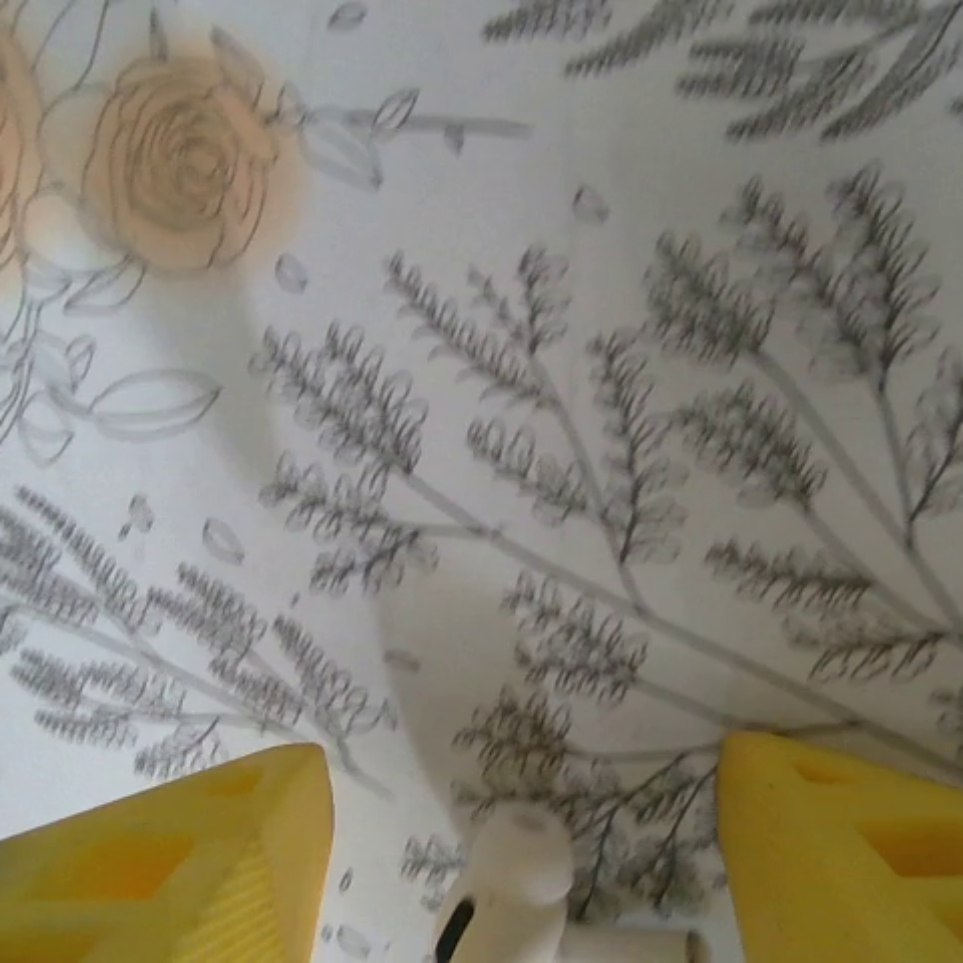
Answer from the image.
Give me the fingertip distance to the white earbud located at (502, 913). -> 0.7 inches
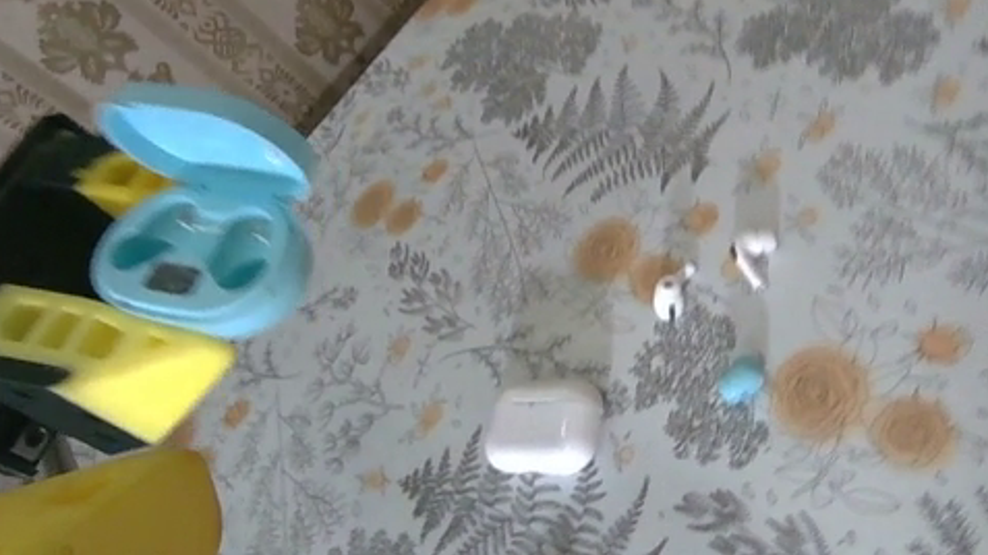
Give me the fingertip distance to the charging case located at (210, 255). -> 6.4 inches
